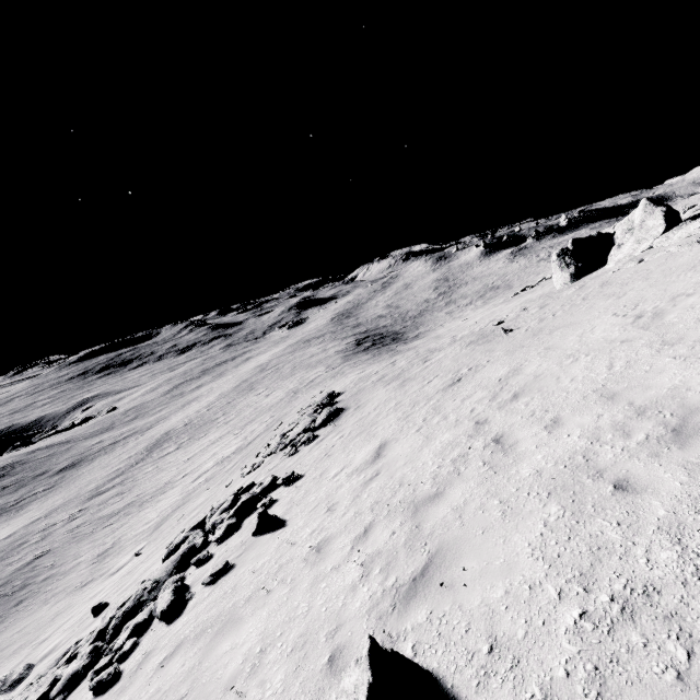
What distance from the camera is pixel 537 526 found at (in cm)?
452

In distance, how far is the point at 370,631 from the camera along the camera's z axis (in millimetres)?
4426

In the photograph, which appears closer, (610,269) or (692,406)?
(692,406)

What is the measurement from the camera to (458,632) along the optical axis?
375cm

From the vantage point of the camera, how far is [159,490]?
26672 mm

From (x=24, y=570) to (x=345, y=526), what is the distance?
26.1 meters

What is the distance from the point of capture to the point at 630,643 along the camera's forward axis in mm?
2867

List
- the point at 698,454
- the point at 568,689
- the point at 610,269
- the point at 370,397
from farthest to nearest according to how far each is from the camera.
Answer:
the point at 610,269
the point at 370,397
the point at 698,454
the point at 568,689

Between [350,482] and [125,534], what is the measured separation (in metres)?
20.3

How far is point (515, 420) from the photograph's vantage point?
7.70 metres

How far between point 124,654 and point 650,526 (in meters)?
10.4

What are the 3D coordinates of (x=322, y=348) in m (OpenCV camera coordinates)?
(-4.62, -0.27, 57.97)

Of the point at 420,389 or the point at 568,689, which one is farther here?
the point at 420,389

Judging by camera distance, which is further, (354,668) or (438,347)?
(438,347)

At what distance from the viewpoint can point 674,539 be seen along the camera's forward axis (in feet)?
11.5

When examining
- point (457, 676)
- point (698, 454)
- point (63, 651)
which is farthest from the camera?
point (63, 651)

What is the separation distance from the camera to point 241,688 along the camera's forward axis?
15.7 feet

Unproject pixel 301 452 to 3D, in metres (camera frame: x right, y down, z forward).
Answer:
(-2.14, 4.50, 15.41)

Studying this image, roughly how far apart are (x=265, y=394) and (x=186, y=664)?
1393 inches

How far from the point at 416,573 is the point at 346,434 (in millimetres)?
9157

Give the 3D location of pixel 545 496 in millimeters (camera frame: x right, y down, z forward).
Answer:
(2780, 2079, 4984)

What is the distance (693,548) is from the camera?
10.9 feet

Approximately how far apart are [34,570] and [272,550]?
23081 mm
